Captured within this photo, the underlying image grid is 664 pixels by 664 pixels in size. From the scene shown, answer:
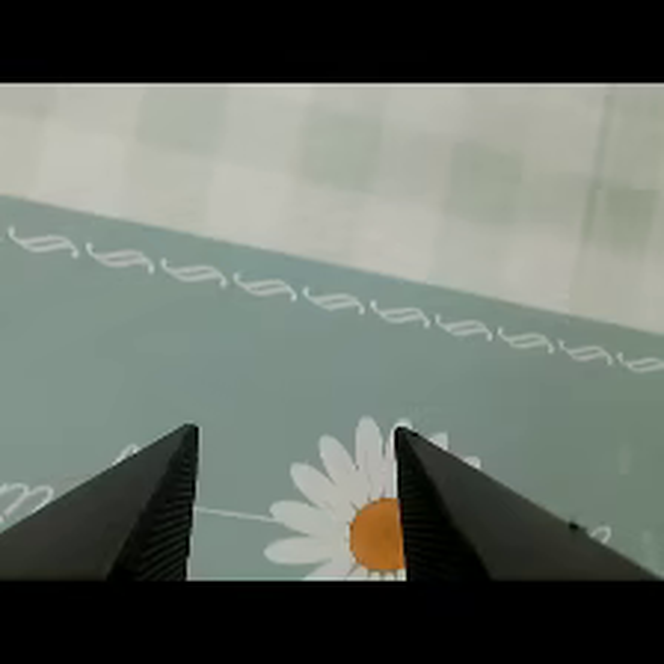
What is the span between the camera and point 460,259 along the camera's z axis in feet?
1.20

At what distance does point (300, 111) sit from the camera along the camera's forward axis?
1.153 ft

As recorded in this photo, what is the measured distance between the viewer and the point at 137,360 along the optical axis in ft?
1.09

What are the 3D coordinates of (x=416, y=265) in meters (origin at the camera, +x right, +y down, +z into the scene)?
(0.054, -0.040, 0.360)

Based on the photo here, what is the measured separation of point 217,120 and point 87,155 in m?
0.06

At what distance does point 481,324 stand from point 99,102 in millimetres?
216

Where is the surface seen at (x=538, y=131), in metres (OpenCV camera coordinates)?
(0.120, -0.112, 0.375)

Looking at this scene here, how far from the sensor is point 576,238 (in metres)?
0.38

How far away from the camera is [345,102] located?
1.167 ft

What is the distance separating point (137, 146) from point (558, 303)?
0.746 feet

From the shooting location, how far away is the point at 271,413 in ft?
1.13

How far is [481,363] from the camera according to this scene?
0.36m

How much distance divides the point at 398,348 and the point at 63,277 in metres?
0.16

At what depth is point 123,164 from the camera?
1.099ft

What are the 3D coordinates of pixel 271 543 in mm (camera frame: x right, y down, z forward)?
(-18, 96, 342)

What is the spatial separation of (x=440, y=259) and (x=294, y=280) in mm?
76

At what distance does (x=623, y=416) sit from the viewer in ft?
1.25

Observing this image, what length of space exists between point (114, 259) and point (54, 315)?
3.7 centimetres
